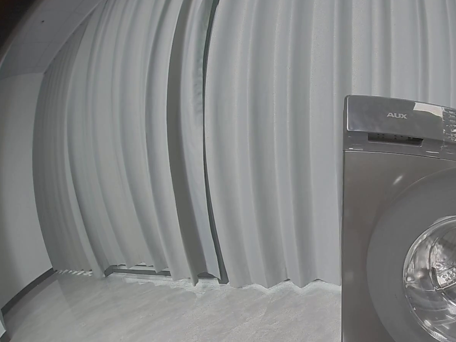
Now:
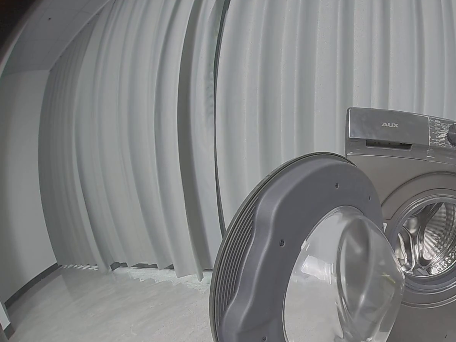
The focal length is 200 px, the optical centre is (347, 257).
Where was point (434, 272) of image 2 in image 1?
[440, 284]
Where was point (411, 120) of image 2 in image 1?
[421, 110]
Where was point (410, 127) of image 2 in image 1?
[420, 119]
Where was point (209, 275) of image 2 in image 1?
[203, 280]
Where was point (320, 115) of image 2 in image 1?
[316, 110]
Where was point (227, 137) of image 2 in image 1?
[217, 136]
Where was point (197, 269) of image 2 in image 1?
[190, 273]
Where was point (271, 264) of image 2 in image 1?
moved
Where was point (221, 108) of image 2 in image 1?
[210, 105]
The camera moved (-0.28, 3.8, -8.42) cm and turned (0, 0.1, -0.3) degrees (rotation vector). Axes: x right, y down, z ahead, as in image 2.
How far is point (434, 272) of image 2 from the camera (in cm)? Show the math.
Match in image 1: (440, 284)
Lens distortion: too large to triangulate
Depth ≈ 71.6 cm
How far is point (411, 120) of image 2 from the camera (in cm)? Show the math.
Match in image 1: (421, 110)
Lens distortion: too large to triangulate
Depth ≈ 44.0 cm
